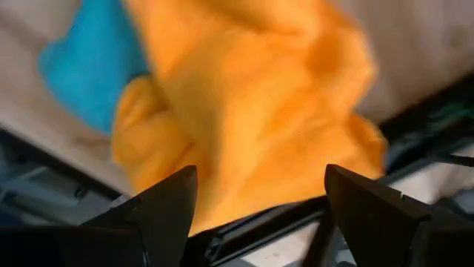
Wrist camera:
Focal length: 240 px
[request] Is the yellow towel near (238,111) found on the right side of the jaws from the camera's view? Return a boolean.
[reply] false
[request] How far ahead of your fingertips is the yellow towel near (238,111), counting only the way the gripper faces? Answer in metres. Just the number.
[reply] 0.044
